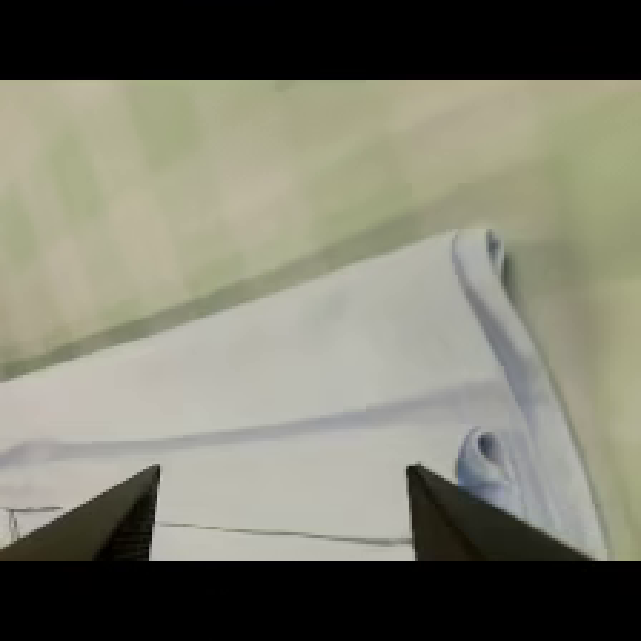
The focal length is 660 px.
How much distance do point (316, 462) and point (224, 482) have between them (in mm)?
66

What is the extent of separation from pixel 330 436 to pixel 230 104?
0.128 meters

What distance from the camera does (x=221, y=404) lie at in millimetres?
295

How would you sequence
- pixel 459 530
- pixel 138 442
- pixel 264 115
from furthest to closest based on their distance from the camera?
pixel 138 442, pixel 264 115, pixel 459 530

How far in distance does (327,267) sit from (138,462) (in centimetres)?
18.9

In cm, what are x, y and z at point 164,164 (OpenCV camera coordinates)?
(-4.7, -7.9, 27.0)

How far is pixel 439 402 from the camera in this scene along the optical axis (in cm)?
21.2

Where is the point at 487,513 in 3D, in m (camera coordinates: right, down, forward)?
(0.050, 0.038, 0.157)

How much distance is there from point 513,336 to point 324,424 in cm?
8.8

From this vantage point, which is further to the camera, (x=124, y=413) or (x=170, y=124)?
(x=124, y=413)

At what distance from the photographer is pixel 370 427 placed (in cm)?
23.6

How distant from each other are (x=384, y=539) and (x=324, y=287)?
98mm

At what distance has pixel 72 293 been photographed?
1.179 feet

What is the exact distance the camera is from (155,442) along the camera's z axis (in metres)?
0.346

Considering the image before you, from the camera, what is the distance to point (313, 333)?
0.241 m

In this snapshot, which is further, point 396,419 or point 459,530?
point 396,419

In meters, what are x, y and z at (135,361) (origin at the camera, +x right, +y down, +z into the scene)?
(-0.073, 0.003, 0.334)

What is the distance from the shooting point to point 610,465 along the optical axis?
179 mm

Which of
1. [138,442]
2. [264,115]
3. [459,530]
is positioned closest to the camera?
[459,530]

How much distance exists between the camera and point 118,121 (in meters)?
0.282

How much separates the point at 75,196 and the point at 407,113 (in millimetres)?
195

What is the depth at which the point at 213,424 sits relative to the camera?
11.92 inches
